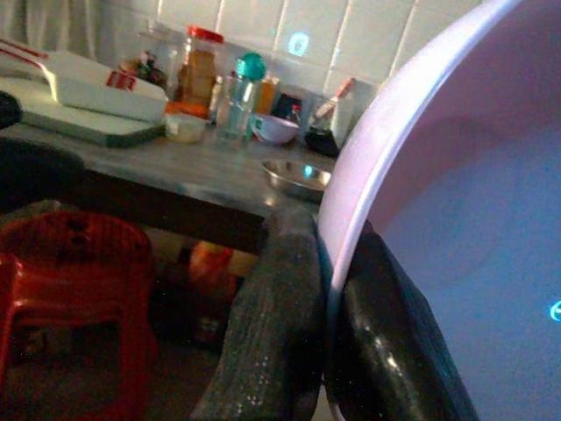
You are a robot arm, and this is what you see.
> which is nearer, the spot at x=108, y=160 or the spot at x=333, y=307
the spot at x=333, y=307
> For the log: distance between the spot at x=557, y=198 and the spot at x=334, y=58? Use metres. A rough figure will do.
1.04 metres
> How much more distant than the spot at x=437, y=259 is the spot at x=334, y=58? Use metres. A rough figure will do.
0.93 metres
